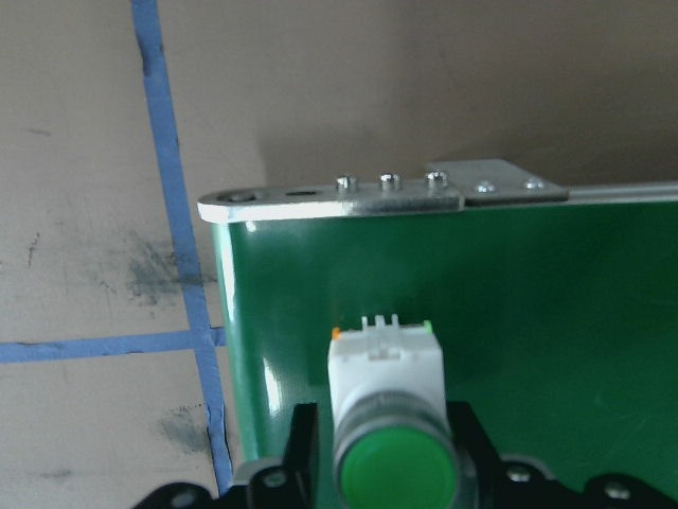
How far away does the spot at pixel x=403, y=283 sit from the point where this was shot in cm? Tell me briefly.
Its depth is about 15.7 cm.

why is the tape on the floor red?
the tape on the floor is actually blue, not red.

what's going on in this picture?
a green push button with a white housing is held by a dark gripper above a shiny green surface with a metal rail along its edge, next to a scuffed floor marked with tape.

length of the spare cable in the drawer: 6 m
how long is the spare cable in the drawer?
the spare cable in the drawer is 6 m long.

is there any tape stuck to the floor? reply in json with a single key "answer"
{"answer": "yes"}

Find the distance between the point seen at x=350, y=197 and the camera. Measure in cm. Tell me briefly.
15.1 cm, roughly.

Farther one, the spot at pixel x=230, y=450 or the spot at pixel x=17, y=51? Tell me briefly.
The spot at pixel x=230, y=450, I'd say.

